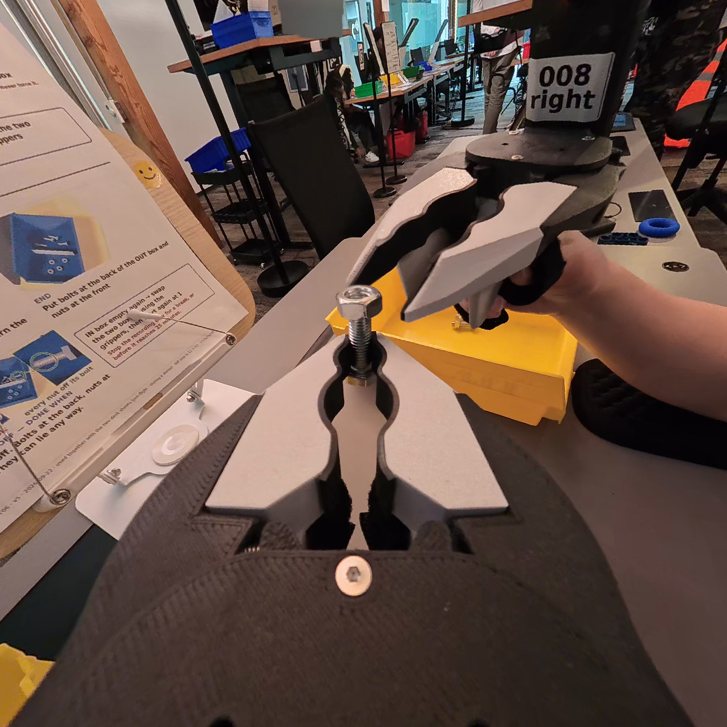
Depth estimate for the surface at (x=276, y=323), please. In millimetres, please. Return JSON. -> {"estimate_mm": 610}
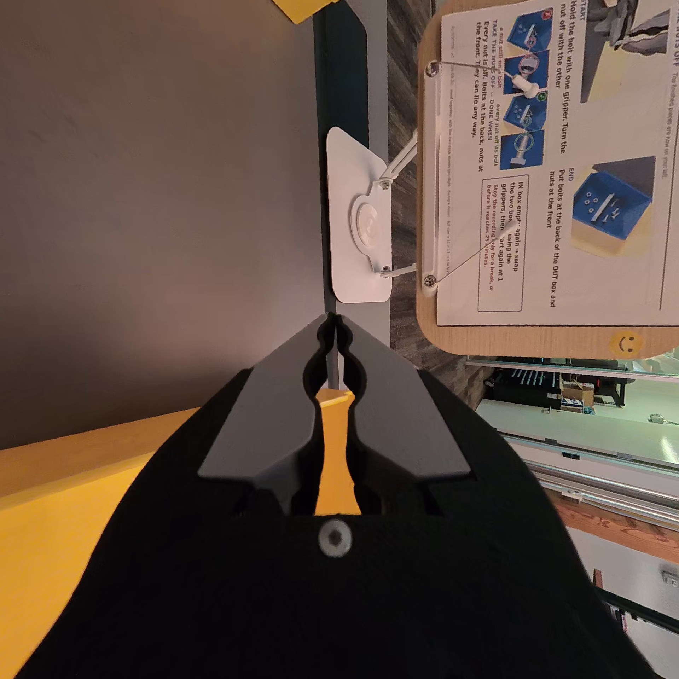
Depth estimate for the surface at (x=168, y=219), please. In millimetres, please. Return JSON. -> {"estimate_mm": 222}
